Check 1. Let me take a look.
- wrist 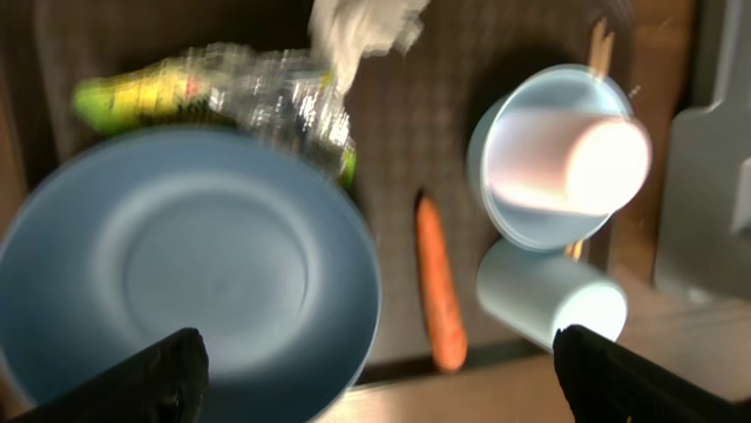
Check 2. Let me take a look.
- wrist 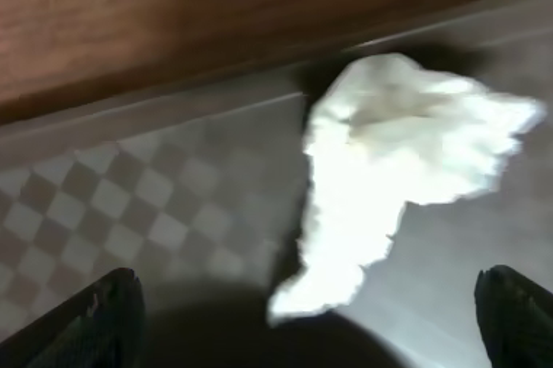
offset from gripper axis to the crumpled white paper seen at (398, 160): 3 centimeters to the right, 0 centimeters up.
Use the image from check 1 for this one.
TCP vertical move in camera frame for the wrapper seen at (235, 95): Up.
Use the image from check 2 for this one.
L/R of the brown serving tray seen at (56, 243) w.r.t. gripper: Left.
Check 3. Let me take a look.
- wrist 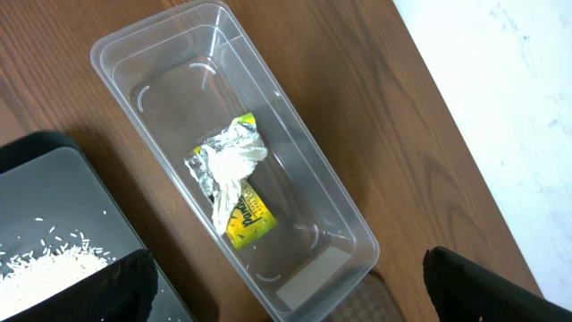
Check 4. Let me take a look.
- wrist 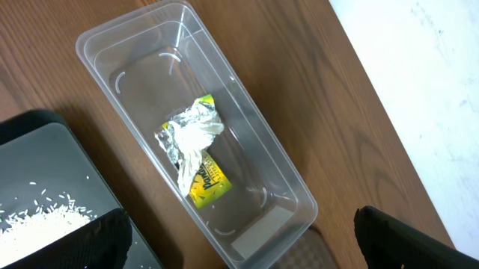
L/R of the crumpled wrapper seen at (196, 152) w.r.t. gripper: Left.
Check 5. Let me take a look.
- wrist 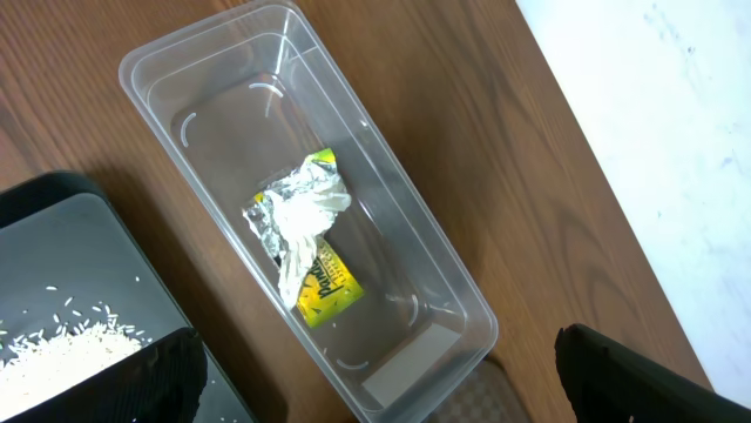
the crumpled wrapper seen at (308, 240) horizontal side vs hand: Left.
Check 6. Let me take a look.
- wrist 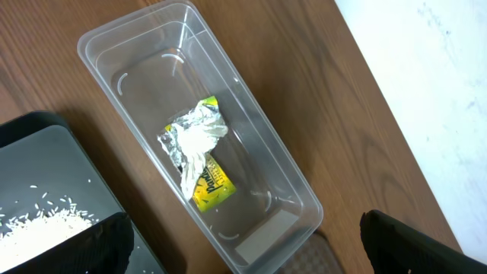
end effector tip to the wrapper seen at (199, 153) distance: 23 centimeters.
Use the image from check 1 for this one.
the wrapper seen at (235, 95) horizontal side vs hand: Left.
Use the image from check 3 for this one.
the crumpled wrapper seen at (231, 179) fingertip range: 23 centimeters.
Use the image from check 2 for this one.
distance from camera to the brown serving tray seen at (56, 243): 18 centimeters.
